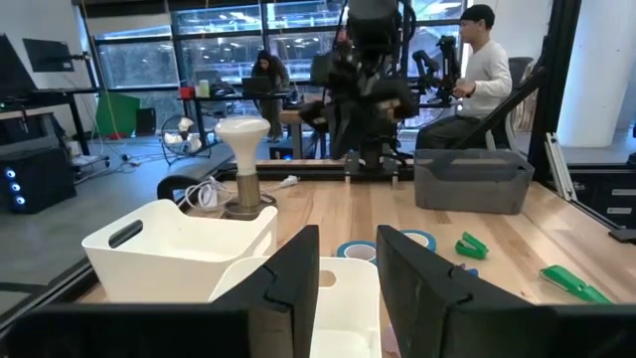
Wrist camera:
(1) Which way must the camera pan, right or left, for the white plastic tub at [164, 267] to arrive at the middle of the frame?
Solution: left
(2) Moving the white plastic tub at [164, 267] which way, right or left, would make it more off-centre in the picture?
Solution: left
